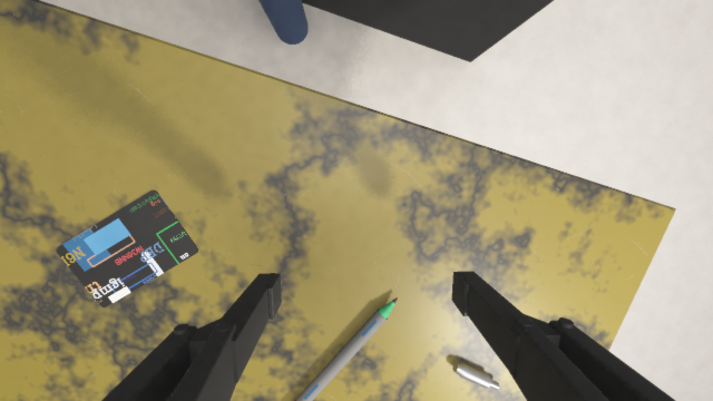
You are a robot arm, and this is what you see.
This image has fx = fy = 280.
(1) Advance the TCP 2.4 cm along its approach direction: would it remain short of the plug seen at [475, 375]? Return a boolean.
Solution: True
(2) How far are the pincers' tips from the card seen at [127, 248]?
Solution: The separation between the fingertips and the card seen at [127, 248] measures 17.8 cm.
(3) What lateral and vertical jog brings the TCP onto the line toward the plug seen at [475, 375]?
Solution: Relative to where the gripper currently aims, the plug seen at [475, 375] lies 8.9 cm right and 10.0 cm down.
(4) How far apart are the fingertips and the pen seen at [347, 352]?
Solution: The straight-line distance between the gripper tips and the pen seen at [347, 352] is 8.9 cm.
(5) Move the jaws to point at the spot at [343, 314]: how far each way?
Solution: Depth aside, aligning with the spot at [343, 314] needs a move of 1.5 cm left and 5.1 cm down.
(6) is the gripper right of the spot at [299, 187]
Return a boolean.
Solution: True
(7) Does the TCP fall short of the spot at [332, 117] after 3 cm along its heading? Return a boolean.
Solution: True
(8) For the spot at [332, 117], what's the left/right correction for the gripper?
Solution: Compared with the fingertips, the spot at [332, 117] sits off to the side by 2.1 cm left.
